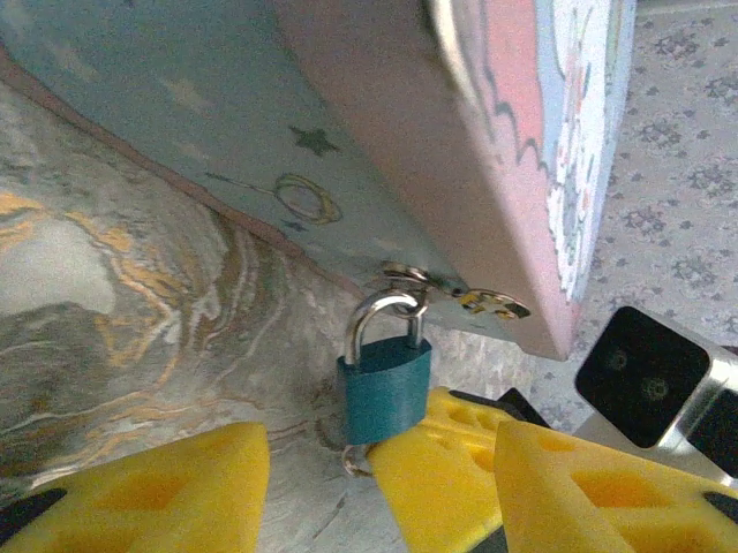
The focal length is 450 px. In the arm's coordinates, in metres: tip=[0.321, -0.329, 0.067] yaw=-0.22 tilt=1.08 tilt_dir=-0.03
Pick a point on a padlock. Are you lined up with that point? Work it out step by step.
Padlock: pixel (385, 373)
Spot straight below the gripper: (208, 387)
Gap right in the picture ≈ 0.020 m
Gap up in the picture ≈ 0.006 m
Picture right, in the arm's axes = (cos(yaw), sin(yaw)) = (cos(-0.22), sin(-0.22)) = (0.976, -0.218)
Picture up, in the arm's axes = (-sin(yaw), cos(yaw)) = (0.218, 0.976)
Move = gap right × picture right + gap up × picture up = 0.020 × (0.976, -0.218) + 0.006 × (0.218, 0.976) = (0.021, 0.001) m
Goal = tip + move = (0.321, -0.329) + (0.021, 0.001) = (0.342, -0.328) m
Distance to move = √(0.021² + 0.001²) = 0.021 m
Lined up (within 0.02 m)? 0.021 ≥ 0.02, so no
